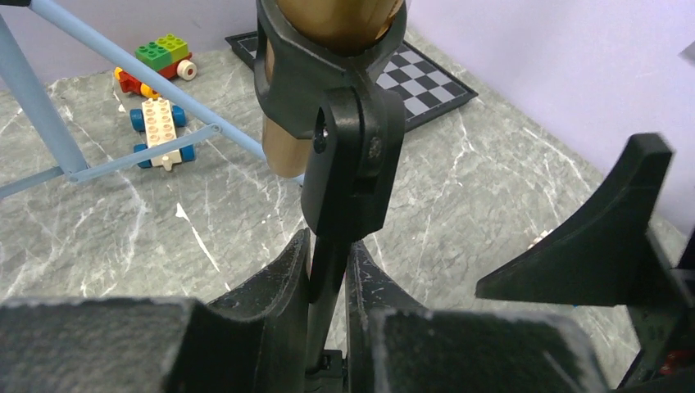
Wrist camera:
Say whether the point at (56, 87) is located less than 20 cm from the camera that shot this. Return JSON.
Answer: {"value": false}
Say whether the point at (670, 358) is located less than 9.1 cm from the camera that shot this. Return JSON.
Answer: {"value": false}
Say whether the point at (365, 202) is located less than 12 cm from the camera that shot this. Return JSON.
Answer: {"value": true}
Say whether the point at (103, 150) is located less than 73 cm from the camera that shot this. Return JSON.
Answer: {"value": true}
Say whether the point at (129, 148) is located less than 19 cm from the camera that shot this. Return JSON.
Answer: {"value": false}
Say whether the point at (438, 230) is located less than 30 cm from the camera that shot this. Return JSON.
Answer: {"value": false}
